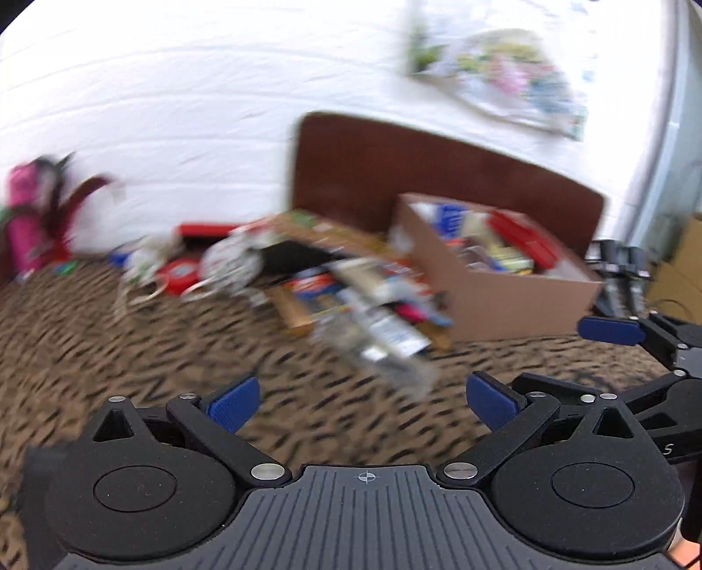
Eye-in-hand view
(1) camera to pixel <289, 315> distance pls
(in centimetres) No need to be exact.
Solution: 39
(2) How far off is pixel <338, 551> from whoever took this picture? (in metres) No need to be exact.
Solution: 0.04
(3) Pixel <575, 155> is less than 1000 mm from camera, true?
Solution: yes
